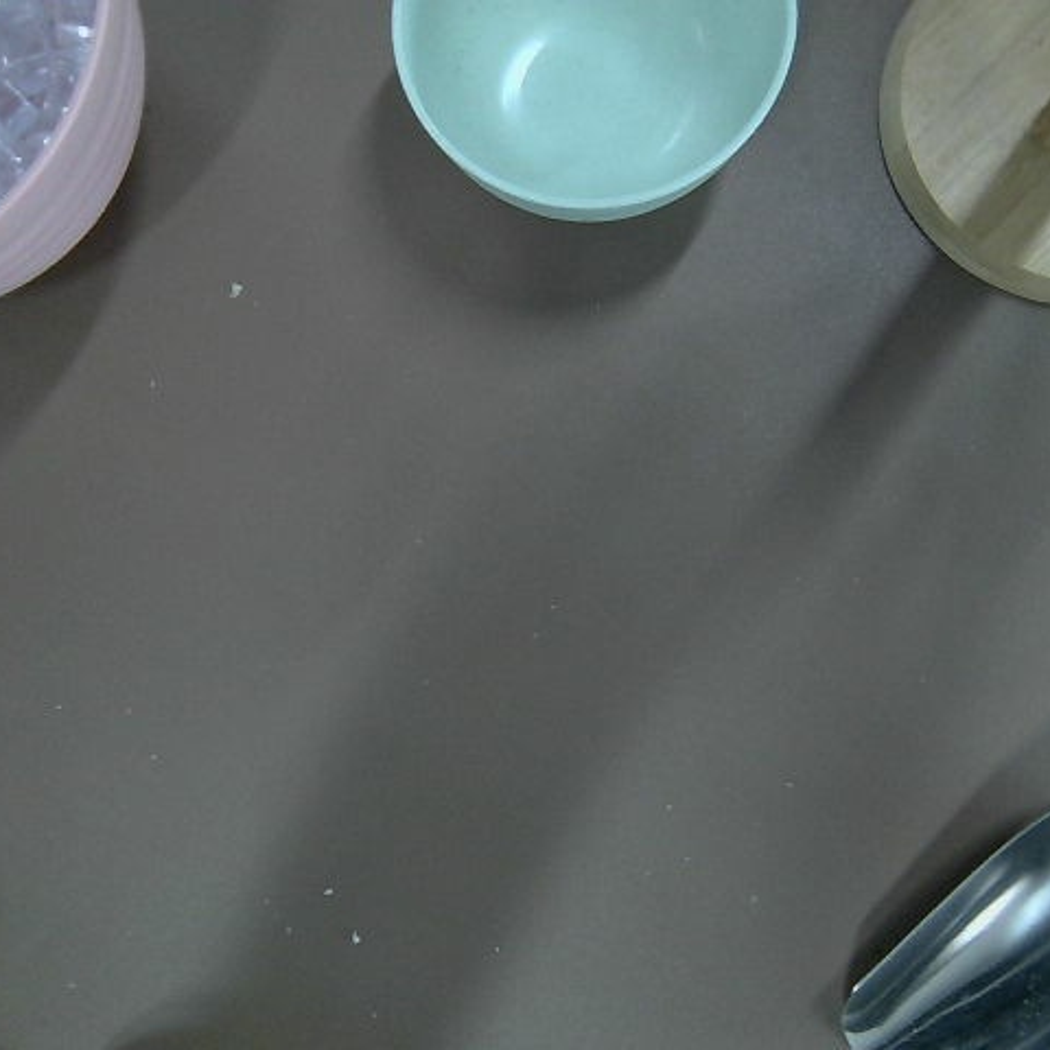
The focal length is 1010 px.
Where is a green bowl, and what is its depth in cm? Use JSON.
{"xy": [589, 110], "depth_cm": 38.0}
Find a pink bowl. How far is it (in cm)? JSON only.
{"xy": [68, 184], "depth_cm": 31.7}
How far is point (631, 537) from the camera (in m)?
0.372
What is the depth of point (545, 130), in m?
0.380
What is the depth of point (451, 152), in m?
0.333
